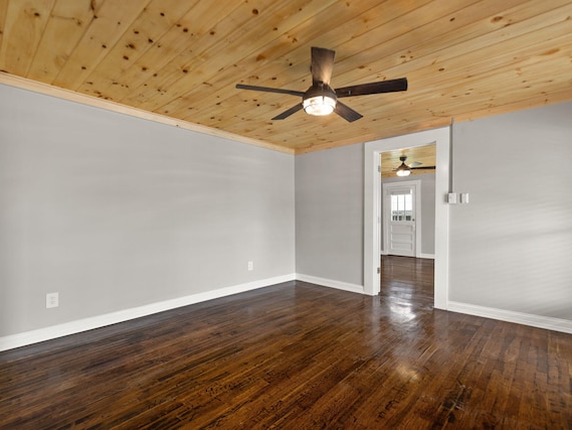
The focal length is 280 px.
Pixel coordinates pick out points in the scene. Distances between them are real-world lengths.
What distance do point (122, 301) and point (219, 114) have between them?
2426mm

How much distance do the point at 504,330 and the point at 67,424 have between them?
3669 mm

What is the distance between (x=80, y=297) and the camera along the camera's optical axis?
2.93m

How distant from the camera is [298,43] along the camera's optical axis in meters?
1.96

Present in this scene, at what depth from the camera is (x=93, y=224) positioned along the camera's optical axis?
9.88 feet

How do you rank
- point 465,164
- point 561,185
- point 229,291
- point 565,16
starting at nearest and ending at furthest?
point 565,16 → point 561,185 → point 465,164 → point 229,291

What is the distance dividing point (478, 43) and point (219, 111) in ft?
8.34

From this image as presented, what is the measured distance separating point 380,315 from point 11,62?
4246mm

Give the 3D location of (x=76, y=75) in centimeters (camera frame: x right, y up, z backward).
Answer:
(-184, 123, -254)

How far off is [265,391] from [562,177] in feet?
11.3

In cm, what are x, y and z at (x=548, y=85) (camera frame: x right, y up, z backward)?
(245, 121, -250)

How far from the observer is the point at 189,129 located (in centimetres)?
378

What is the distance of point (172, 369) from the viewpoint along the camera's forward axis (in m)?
2.21

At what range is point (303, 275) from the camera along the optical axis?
506 cm

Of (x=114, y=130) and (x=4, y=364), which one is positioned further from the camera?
(x=114, y=130)

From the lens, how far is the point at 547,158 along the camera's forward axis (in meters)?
2.82

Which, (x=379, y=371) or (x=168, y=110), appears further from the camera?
(x=168, y=110)

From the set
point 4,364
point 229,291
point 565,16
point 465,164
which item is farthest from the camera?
point 229,291

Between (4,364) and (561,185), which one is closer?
(4,364)

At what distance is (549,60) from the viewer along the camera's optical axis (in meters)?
2.09

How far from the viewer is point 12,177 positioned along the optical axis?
2.60m

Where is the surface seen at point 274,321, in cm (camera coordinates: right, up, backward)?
(-12, -120, -314)

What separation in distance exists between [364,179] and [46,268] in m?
3.93
